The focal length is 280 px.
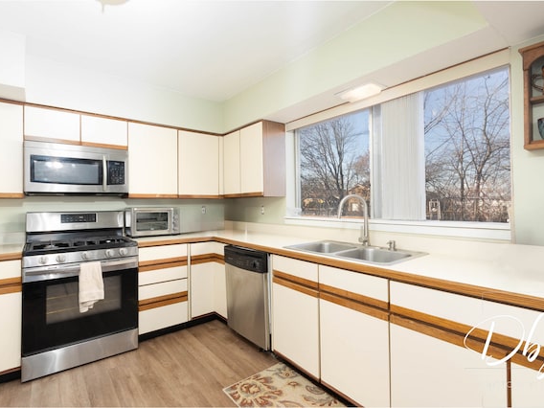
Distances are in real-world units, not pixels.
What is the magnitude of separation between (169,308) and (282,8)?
8.71 ft

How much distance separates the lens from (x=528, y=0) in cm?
124

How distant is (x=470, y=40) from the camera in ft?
5.19

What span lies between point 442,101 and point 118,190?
2.85 metres

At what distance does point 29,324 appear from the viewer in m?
1.97

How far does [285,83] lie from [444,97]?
1.30 m

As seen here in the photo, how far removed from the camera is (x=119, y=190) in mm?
2724

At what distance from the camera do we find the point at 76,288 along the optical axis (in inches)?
84.7

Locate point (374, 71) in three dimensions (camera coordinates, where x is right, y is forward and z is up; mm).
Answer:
(691, 1933, 894)

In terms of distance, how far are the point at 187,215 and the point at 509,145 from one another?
3.00 meters

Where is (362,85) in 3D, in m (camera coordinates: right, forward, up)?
(0.67, 2.14, 0.88)

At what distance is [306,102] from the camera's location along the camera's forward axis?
248cm

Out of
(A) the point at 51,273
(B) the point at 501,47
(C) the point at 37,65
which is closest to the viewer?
(B) the point at 501,47

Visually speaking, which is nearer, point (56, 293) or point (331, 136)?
point (56, 293)

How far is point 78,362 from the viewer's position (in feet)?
7.03

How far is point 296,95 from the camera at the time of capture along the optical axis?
2.52 meters

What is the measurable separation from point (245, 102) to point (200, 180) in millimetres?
1049

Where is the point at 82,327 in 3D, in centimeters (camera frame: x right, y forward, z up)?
(-149, 219, -97)

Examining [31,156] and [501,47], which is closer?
[501,47]

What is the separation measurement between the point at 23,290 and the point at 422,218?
2.91 meters

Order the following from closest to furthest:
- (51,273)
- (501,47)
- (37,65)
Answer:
(501,47) < (51,273) < (37,65)

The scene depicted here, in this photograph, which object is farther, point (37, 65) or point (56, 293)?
point (37, 65)

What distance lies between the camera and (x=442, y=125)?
2.04 meters
